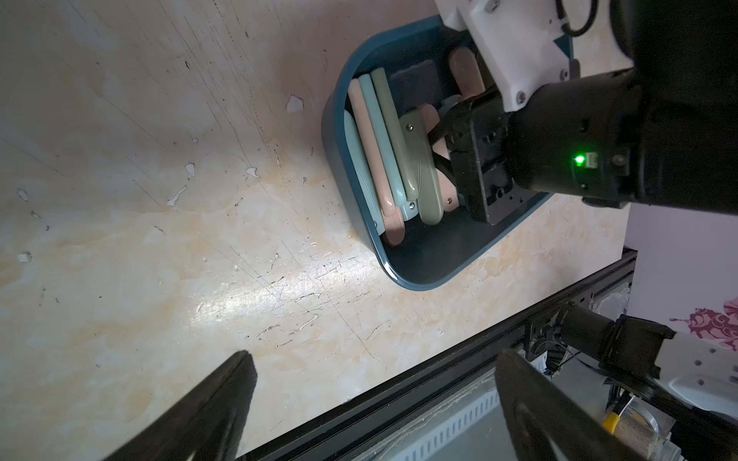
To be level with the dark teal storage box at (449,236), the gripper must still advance 0.14 meters.
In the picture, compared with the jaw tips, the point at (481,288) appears higher.
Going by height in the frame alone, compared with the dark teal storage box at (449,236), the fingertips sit lower.
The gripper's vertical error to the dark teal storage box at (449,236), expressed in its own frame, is 0.03 meters down.
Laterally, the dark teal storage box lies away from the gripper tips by 0.07 meters right.
